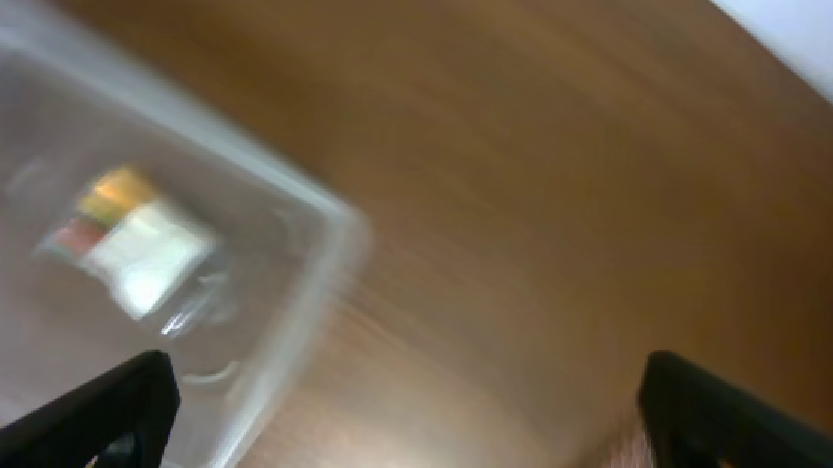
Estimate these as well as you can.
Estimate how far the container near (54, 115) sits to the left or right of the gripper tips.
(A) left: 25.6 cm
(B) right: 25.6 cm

A

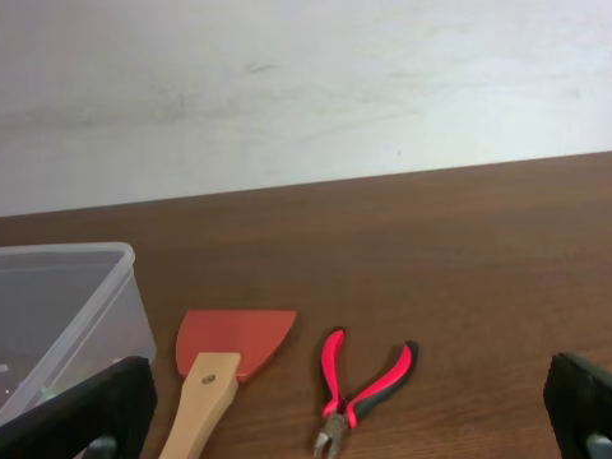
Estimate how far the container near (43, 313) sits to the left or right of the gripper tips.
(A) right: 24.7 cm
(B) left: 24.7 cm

B

